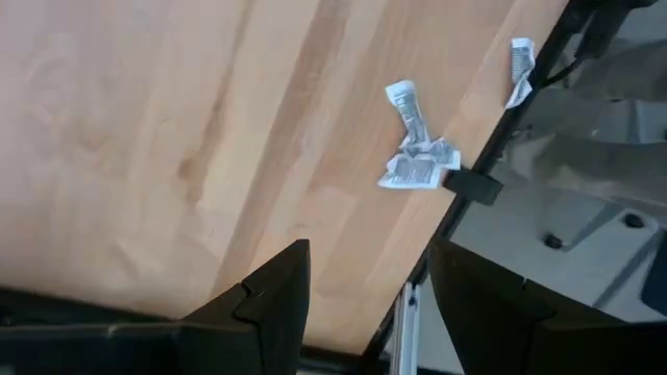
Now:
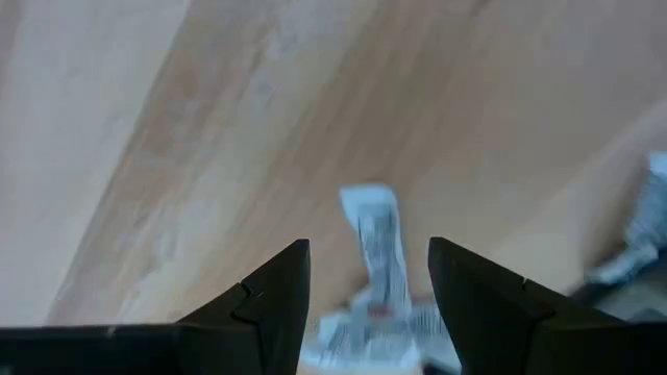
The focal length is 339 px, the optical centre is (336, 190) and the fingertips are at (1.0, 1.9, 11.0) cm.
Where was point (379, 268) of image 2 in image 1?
[410, 122]
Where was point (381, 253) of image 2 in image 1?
[410, 114]
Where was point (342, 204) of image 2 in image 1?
[387, 94]
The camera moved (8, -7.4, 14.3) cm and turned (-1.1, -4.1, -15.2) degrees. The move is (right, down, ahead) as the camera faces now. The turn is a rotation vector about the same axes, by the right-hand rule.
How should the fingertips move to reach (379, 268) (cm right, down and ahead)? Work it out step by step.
In image 1: (410, 122)
Lens distortion: small
Corrected for the turn = (410, 122) rotated by (1.1, 4.1, 15.2) degrees = (453, 139)
Disparity in y = 139 - 268 = -129 px
Pixels from centre = 139 - 190 = -51 px
Depth = (focal length * move down - pixels from centre * move ahead) / disparity = (339 * (-7.4) - (-51) * 14.3) / (-129) = (-2508.6 - (-729.3)) / (-129) = -1779.3 / (-129) = 13.8 cm
Right of the camera = (x - centre x) * depth / focal length = (379 - 336) * 13.8 / 339 = 1.8 cm
Down from the camera = (y - centre y) * depth / focal length = (268 - 190) * 13.8 / 339 = 3.2 cm
From the fingertips = (right, down, depth) - fingertips = (1.8, 3.2, 13.8) - (1.0, 1.9, 11.0) = (0.8, 1.3, 2.8) cm
Between the fingers? no
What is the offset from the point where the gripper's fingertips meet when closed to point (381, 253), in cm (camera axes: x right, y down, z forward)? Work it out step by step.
In image 1: (410, 114)
Lens distortion: small
Corrected for the turn = (410, 114) rotated by (1.1, 4.1, 15.2) degrees = (455, 131)
Disparity in y = 131 - 253 = -122 px
Pixels from centre = 131 - 190 = -59 px
Depth = (focal length * move down - pixels from centre * move ahead) / disparity = (339 * (-7.4) - (-59) * 14.3) / (-122) = (-2508.6 - (-843.7)) / (-122) = -1664.9 / (-122) = 13.6 cm
Right of the camera = (x - centre x) * depth / focal length = (381 - 336) * 13.6 / 339 = 1.8 cm
Down from the camera = (y - centre y) * depth / focal length = (253 - 190) * 13.6 / 339 = 2.5 cm
From the fingertips = (right, down, depth) - fingertips = (1.8, 2.5, 13.6) - (1.0, 1.9, 11.0) = (0.8, 0.6, 2.6) cm
Between the fingers? no
